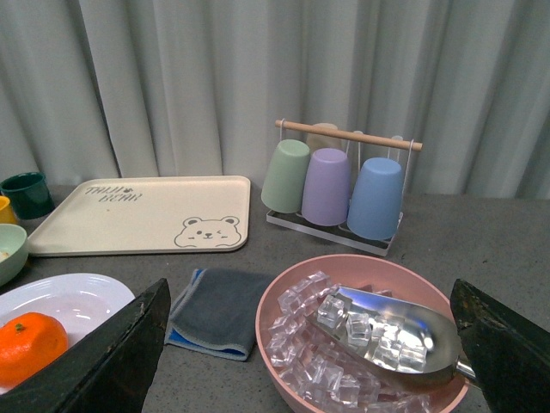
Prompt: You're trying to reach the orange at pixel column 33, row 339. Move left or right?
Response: left

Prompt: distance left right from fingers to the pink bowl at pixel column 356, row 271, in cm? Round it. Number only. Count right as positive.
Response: +9

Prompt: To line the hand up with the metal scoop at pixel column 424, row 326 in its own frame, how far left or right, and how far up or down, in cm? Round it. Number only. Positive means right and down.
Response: +13, +19

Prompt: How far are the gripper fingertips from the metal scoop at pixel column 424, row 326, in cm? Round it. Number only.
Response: 27

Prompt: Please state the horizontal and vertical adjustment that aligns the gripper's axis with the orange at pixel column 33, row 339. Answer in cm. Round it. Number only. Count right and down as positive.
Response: -26, +23

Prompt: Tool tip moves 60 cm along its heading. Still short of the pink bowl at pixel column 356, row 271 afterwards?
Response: no

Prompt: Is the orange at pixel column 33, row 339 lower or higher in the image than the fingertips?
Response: lower

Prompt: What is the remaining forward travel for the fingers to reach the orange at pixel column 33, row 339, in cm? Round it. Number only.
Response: 16

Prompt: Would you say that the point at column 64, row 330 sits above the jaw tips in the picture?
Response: no

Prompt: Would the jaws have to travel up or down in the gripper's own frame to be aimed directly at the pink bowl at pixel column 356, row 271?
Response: down

